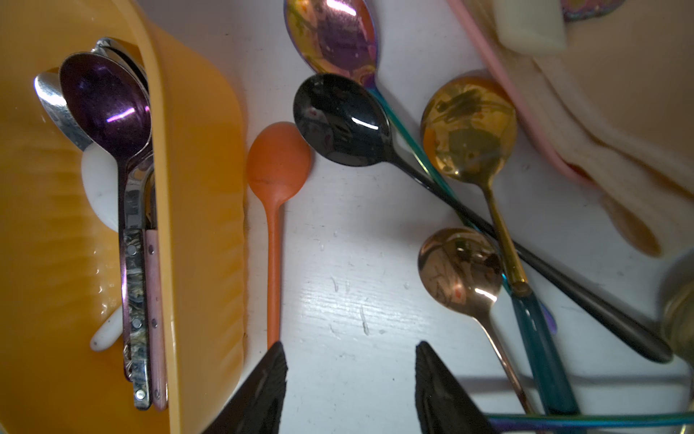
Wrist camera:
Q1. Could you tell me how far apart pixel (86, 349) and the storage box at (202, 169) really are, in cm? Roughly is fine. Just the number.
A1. 20

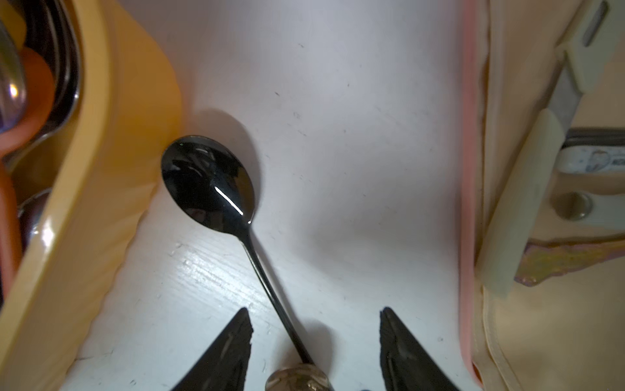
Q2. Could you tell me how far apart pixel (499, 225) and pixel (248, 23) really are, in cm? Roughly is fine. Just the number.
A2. 18

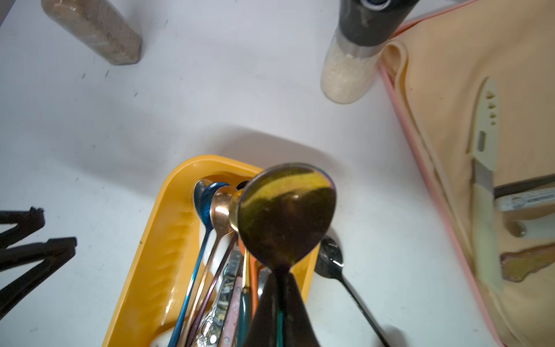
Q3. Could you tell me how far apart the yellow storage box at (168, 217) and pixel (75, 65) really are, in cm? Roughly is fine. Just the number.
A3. 30

